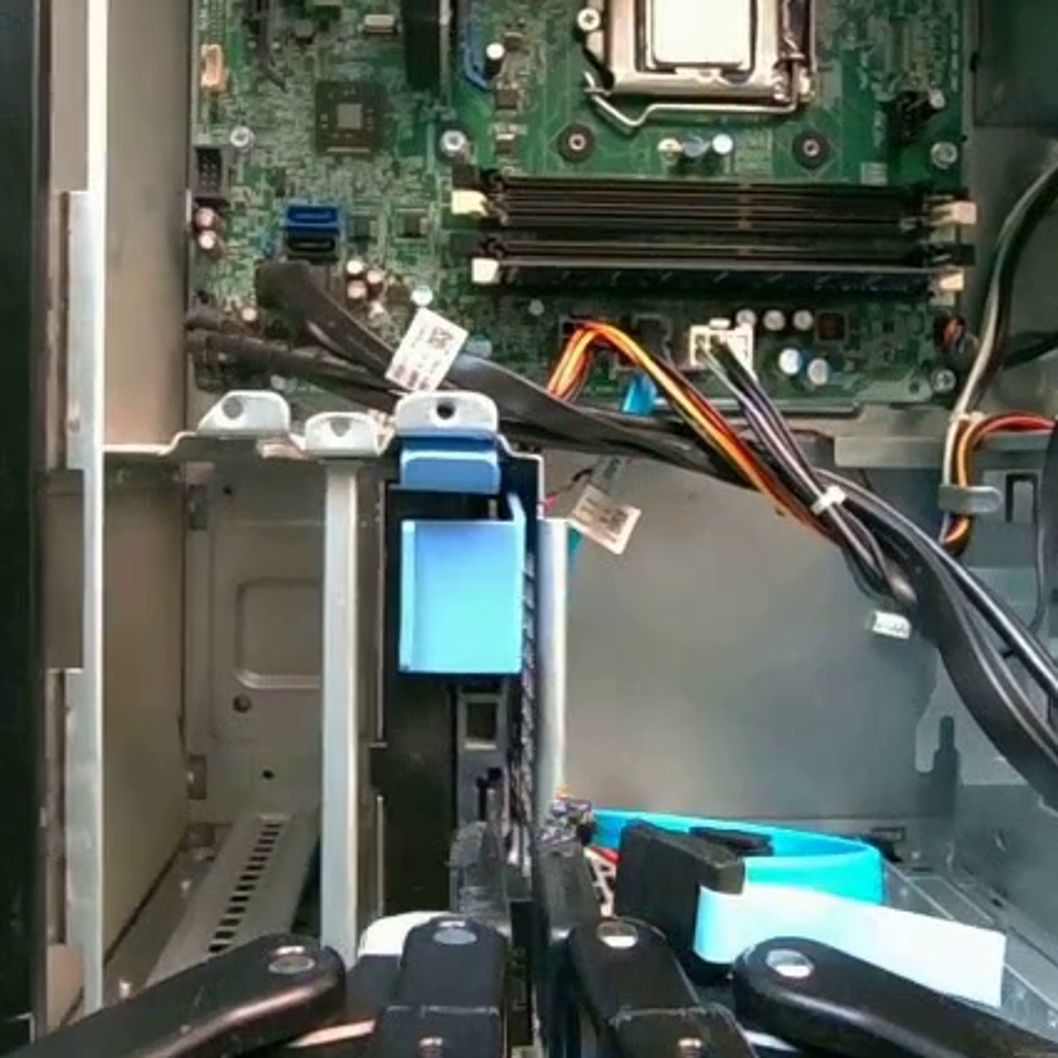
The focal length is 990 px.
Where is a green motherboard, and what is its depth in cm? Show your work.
Pixel: (311, 115)
Endpoints: (194, 132), (962, 141)
Span in pixels = √((962 − 194)² + (141 − 132)²) = 768 px
Real span ≈ 24.3 cm
Depth = focal length × real span ÷ span in pixels = 990 × 24.3 ÷ 768 = 31.3 cm
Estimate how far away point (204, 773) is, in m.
0.32
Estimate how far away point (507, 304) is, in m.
0.31
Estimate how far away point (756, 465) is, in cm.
25.6
